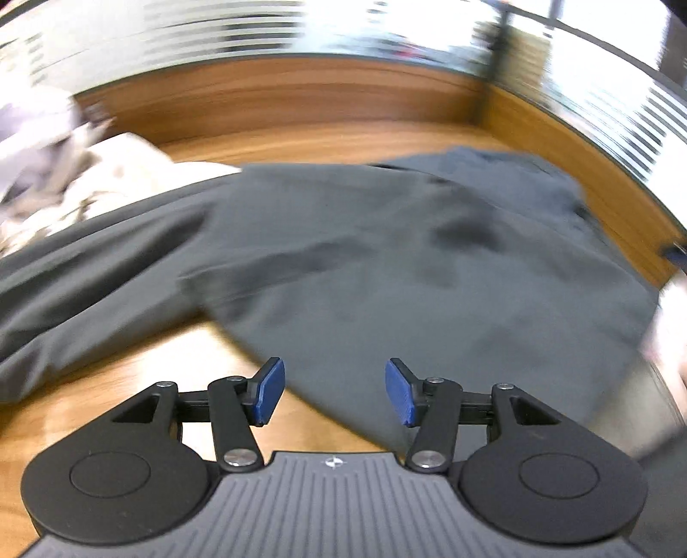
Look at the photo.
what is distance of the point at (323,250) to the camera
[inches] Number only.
11.0
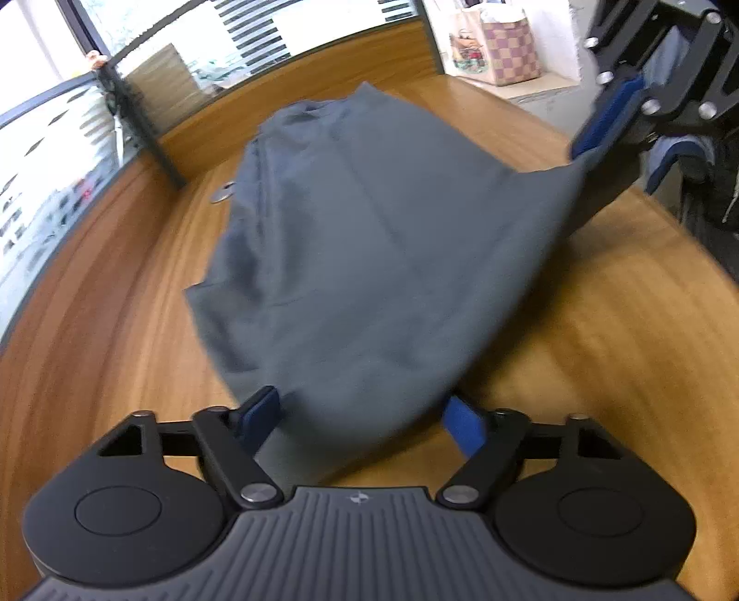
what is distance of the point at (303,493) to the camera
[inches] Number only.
2.4
